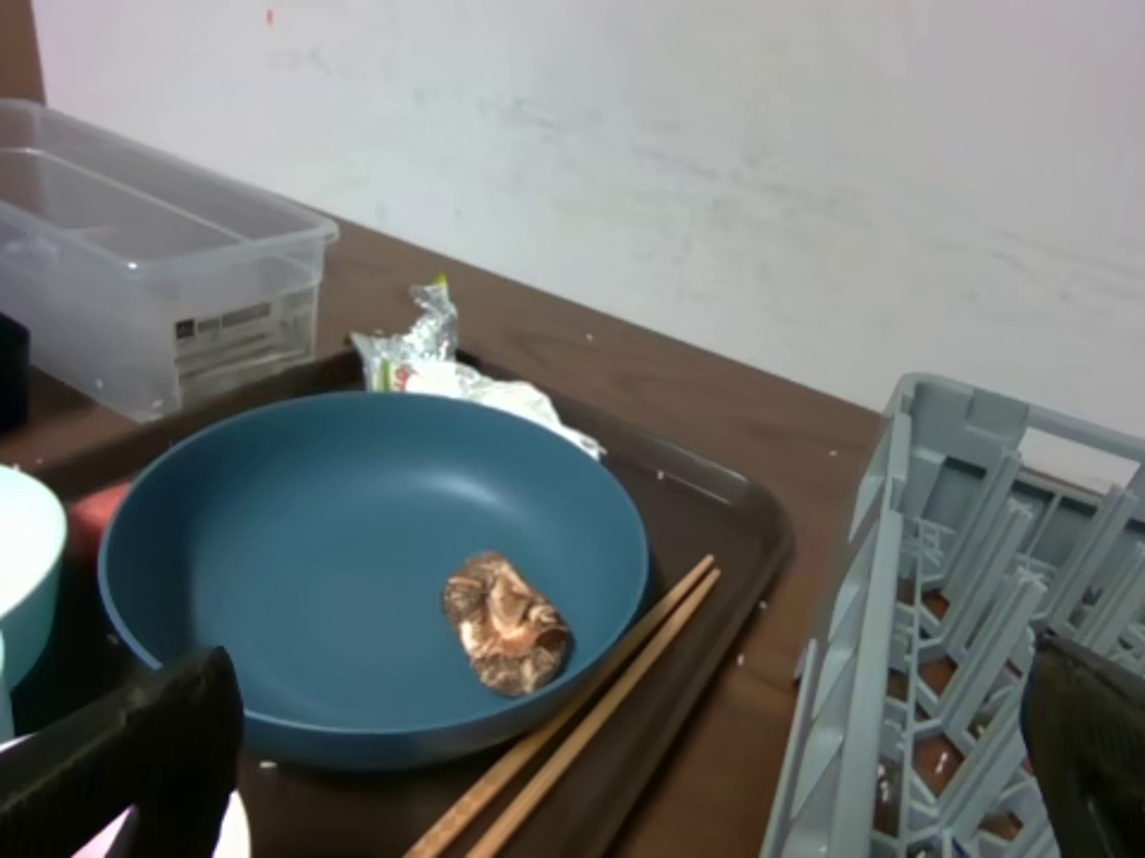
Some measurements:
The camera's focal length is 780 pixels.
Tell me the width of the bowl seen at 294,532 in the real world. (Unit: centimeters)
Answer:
18.9 centimeters
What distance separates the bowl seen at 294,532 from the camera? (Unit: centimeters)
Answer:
34.7 centimeters
